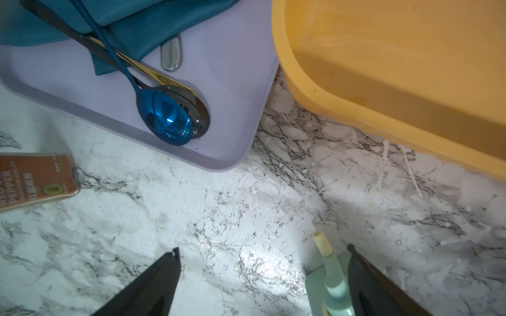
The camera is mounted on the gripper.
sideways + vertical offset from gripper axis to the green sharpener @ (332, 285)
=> right: 0.049 m and down: 0.034 m
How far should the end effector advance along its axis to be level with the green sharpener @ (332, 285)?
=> 0.008 m
